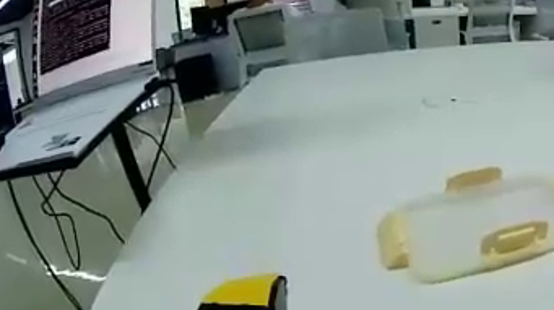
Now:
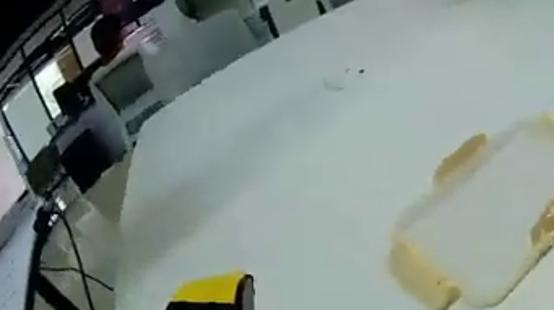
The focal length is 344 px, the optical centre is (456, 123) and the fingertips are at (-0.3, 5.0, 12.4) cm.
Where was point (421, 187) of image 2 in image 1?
[436, 188]
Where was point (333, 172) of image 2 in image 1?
[387, 160]
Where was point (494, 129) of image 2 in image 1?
[512, 171]
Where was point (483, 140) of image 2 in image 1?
[498, 174]
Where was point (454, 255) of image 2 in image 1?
[425, 240]
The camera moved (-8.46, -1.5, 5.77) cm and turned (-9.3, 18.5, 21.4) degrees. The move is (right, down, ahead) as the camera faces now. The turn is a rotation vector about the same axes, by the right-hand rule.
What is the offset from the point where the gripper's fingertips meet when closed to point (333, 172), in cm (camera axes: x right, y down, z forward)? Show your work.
Same point in image 1: (387, 160)
Lens distortion: too large to triangulate
Estimated depth: about 34.5 cm
Right of the camera: about -13.0 cm
Down from the camera: about 5.3 cm
Offset = (right, down, depth) - fingertips = (-13.0, 5.3, 34.5) - (-0.3, 5.0, 12.4) = (-12.7, 0.3, 22.1) cm
Is that point where the fingertips would close? no
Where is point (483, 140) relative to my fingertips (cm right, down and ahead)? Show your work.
Same point in image 1: (498, 174)
Lens distortion: small
With the camera's turn undone = (498, 174) rotated by (9.3, -18.5, -21.4) degrees = (394, 121)
Disparity in x = 394 - 483 = -89 px
Pixels from centre = 394 - 456 = -62 px
Depth = (focal length * move right - pixels from centre * move ahead) / disparity = (344 * (-8.46) - (-62) * 5.77) / (-89) = (-2910.24 - (-357.74)) / (-89) = -2552.5 / (-89) = 28.7 cm
Right of the camera = (x - centre x) * depth / focal length = (483 - 456) * 28.7 / 344 = 2.3 cm
Down from the camera = (y - centre y) * depth / focal length = (140 - 123) * 28.7 / 344 = 1.4 cm
Offset = (right, down, depth) - fingertips = (2.3, 1.4, 28.7) - (-0.3, 5.0, 12.4) = (2.6, -3.6, 16.3) cm
Is that point where the fingertips would close? no
